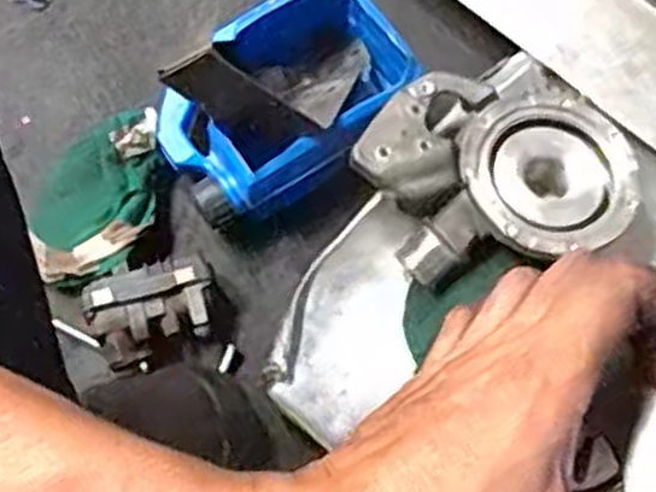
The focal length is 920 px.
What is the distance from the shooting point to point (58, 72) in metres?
0.845

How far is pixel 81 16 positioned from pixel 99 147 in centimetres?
18.7

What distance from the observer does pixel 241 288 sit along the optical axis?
0.784 m

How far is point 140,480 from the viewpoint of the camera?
0.254m

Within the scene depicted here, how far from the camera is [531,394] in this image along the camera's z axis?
0.853ft

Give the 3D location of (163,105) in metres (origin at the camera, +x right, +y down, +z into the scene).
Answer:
(-0.138, -0.118, 0.761)

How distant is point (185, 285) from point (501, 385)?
0.486m

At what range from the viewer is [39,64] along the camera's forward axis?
0.847 metres

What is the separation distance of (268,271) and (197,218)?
7.6cm

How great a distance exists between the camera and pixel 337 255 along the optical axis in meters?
0.736

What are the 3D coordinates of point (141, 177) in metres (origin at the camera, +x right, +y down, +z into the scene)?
(-0.157, -0.058, 0.769)

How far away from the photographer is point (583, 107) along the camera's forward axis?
0.732 meters

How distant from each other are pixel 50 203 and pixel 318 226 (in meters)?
0.226

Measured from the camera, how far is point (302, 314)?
2.397ft

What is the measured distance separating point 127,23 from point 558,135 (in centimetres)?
42.0

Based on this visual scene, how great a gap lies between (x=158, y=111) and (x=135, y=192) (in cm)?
7.0

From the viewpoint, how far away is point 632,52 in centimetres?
79.6

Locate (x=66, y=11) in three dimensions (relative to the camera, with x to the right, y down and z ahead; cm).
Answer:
(-25.2, -22.6, 86.9)
